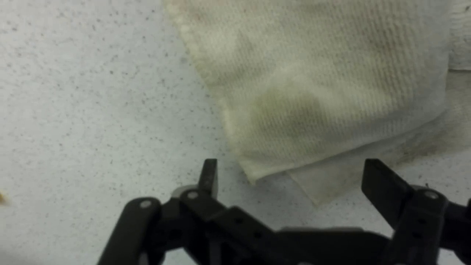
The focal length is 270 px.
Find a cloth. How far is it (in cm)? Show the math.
Pixel: (312, 92)
Opposite edges: (209, 91), (445, 91)
Apparent size = 445 - 209 = 236 px
Physical size ≈ 11.8 cm
Depth = focal length · physical size / apparent size = 270 · 11.8 / 236 = 13.5 cm
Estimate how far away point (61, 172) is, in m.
0.205
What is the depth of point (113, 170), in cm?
20.0
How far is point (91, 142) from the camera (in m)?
0.188
